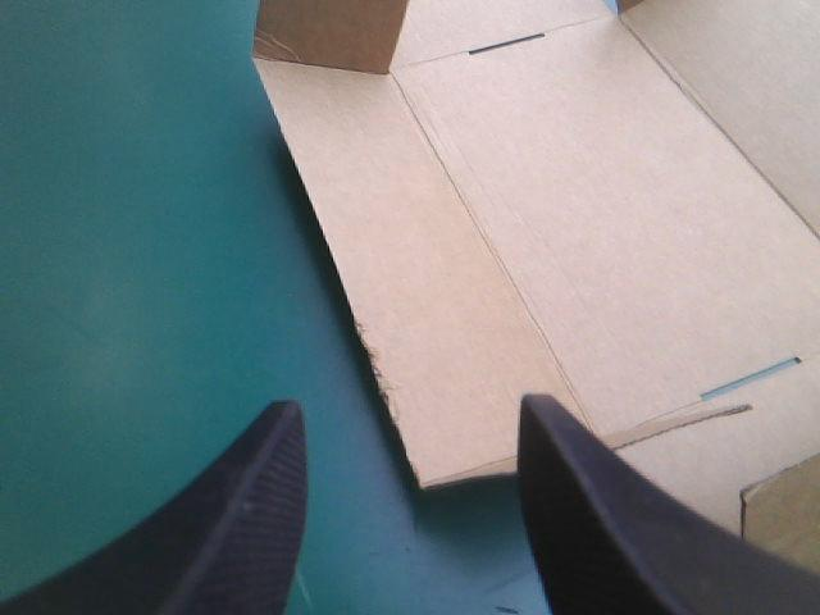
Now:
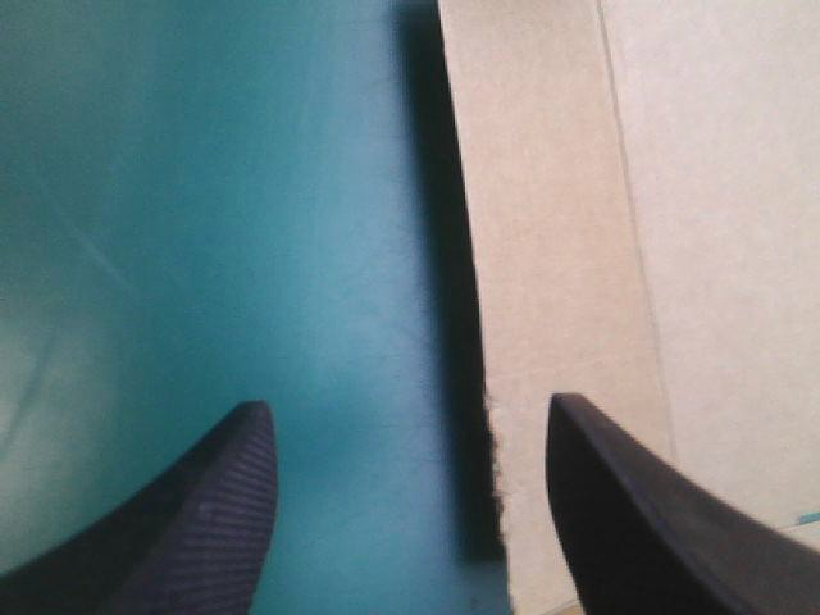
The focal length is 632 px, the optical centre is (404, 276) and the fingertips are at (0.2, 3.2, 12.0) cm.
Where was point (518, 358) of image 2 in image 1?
[379, 298]
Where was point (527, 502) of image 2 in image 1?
[410, 395]
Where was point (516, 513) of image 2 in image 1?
[401, 402]
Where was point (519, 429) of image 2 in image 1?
[391, 344]
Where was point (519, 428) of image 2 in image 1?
[390, 343]
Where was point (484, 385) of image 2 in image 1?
[354, 318]
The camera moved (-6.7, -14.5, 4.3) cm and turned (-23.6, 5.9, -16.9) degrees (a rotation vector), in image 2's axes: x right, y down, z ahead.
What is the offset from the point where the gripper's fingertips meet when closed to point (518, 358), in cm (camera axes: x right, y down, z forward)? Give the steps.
Same point in image 1: (379, 298)
Lens distortion: small
With the camera's turn undone = (379, 298) rotated by (23.6, -5.9, 16.9) degrees = (344, 9)
Shift in y = 9 - 358 = -349 px
Pixels from centre = 9 - 276 = -267 px
Depth = (focal length · move down - pixels from centre · move ahead) / shift = (632 · (-14.5) - (-267) · 4.3) / (-349) = (-9164 - (-1148.1)) / (-349) = -8015.9 / (-349) = 23.0 cm
Right of the camera = (x - centre x) · depth / focal length = (518 - 404) · 23.0 / 632 = 4.1 cm
Down from the camera = (y - centre y) · depth / focal length = (358 - 276) · 23.0 / 632 = 3.0 cm
Offset = (right, down, depth) - fingertips = (4.1, 3.0, 23.0) - (0.2, 3.2, 12.0) = (3.9, -0.2, 11.0) cm
If I closed now, would that point be between the fingertips? no
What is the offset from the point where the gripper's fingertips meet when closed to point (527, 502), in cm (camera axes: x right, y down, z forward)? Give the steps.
Same point in image 1: (410, 395)
Lens distortion: small
With the camera's turn undone = (410, 395) rotated by (23.6, -5.9, 16.9) degrees = (348, 121)
Shift in y = 121 - 502 = -381 px
Pixels from centre = 121 - 276 = -155 px
Depth = (focal length · move down - pixels from centre · move ahead) / shift = (632 · (-14.5) - (-155) · 4.3) / (-381) = (-9164 - (-666.5)) / (-381) = -8497.5 / (-381) = 22.3 cm
Right of the camera = (x - centre x) · depth / focal length = (527 - 404) · 22.3 / 632 = 4.3 cm
Down from the camera = (y - centre y) · depth / focal length = (502 - 276) · 22.3 / 632 = 8.0 cm
Offset = (right, down, depth) - fingertips = (4.3, 8.0, 22.3) - (0.2, 3.2, 12.0) = (4.1, 4.8, 10.3) cm
If I closed now, would that point be between the fingertips? no
